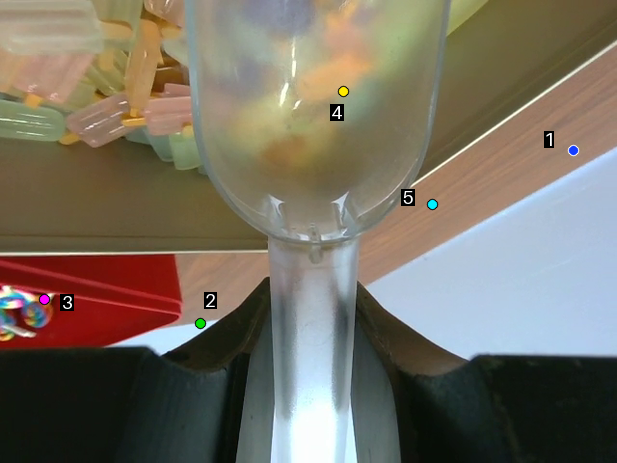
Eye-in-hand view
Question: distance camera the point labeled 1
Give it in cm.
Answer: 35.3

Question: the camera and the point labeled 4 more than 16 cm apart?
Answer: No.

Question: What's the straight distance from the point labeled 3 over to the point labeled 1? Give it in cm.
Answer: 46.8

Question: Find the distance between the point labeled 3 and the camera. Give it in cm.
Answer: 27.9

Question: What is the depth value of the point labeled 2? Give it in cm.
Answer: 58.5

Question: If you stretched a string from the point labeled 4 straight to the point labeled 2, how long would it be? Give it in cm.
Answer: 54.7

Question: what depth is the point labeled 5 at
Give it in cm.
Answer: 37.6

